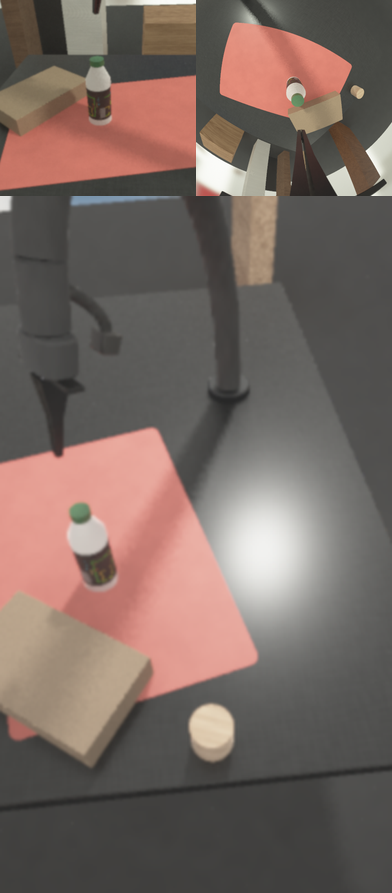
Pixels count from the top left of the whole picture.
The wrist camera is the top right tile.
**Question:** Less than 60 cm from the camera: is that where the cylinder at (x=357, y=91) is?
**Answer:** Yes

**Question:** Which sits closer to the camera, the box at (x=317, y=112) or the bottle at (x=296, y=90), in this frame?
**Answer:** The bottle

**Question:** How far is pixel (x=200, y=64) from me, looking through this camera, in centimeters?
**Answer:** 25.9 cm

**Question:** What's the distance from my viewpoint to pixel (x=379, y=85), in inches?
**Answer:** 51.1 in

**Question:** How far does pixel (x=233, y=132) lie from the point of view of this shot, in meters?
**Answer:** 1.156 m

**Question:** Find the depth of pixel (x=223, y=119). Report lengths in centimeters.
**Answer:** 117.8 cm

